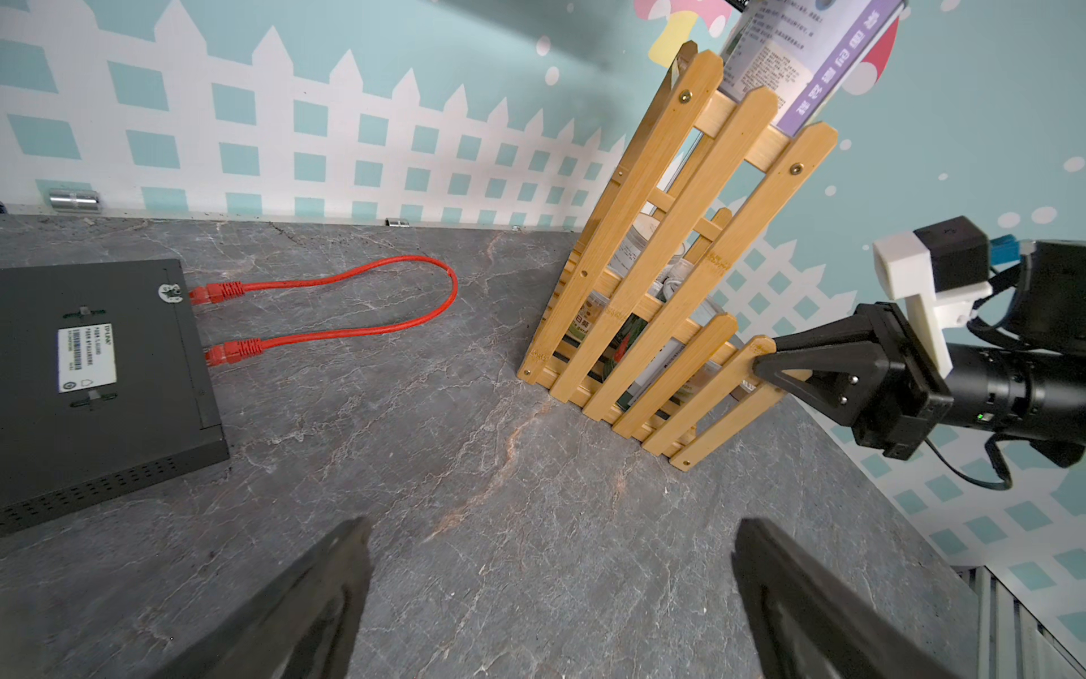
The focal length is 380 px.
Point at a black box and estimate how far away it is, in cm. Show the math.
Pixel: (959, 248)
Edge pixels: (946, 221), (966, 284)
Span in pixels = sqrt((966 - 946)**2 + (284 - 221)**2) = 66 px
True span ~ 3.8 cm
Depth = focal length * true span / span in pixels = 380 * 3.8 / 66 = 21.9 cm
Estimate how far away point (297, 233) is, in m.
0.393
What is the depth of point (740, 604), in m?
0.337
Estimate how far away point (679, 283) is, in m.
0.308
